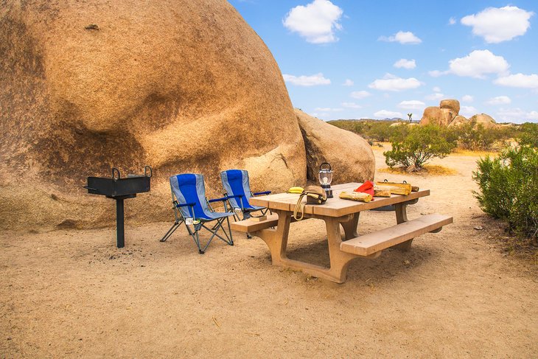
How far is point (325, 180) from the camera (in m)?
4.582
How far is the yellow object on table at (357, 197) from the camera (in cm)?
440.2
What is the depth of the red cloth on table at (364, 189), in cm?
473.0
